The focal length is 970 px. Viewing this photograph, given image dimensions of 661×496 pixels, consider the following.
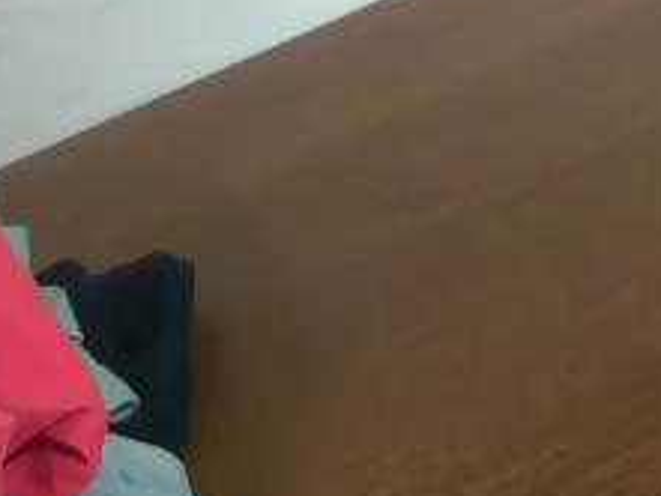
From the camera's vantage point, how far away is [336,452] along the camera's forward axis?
0.336m

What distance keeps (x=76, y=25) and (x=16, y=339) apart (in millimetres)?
359

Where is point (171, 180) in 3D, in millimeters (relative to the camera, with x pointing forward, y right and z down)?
(530, -86, -37)

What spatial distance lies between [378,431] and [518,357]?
56 mm

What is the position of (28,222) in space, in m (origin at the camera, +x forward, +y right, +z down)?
(0.549, -0.170, -0.015)

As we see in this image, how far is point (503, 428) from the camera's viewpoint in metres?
0.320

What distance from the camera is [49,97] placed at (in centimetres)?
60.7

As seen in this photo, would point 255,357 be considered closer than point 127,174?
Yes

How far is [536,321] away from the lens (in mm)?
352

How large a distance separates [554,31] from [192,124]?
0.702 feet

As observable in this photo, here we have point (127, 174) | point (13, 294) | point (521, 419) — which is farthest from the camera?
point (127, 174)

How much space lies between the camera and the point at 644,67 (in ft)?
1.508

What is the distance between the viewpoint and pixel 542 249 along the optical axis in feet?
1.255

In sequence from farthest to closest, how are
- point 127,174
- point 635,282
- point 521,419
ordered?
point 127,174
point 635,282
point 521,419

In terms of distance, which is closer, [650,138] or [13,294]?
[13,294]

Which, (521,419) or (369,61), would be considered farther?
(369,61)

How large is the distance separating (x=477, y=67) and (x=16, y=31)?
277 mm

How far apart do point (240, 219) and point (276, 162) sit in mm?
45

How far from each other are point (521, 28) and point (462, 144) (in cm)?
11.1

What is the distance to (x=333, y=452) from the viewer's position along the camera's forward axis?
1.105ft

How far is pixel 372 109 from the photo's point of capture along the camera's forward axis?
51.5 cm

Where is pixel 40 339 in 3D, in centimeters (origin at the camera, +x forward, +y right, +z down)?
(27.5, -8.1, 2.5)

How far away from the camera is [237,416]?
1.208 ft
